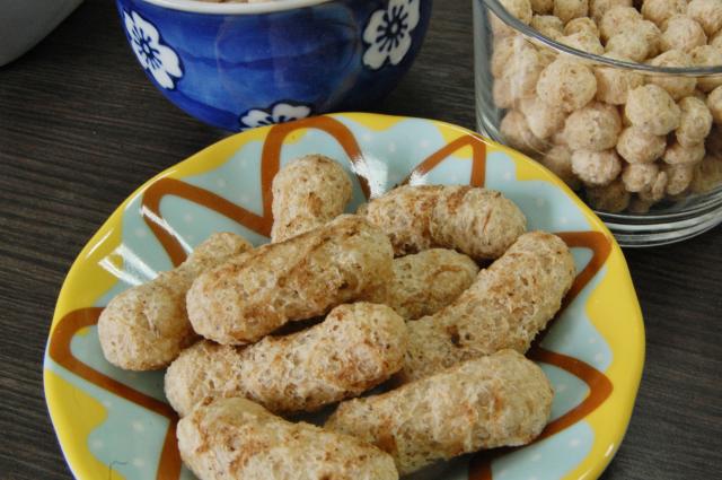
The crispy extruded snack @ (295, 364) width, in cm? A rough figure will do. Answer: 2 cm
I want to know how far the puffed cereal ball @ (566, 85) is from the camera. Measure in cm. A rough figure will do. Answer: 37 cm
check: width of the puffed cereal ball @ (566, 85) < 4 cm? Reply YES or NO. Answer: YES
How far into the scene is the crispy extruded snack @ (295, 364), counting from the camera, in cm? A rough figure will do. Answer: 33 cm
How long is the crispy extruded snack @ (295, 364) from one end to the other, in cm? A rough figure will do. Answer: 6 cm
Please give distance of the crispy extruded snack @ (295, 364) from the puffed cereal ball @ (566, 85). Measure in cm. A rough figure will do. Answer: 12 cm
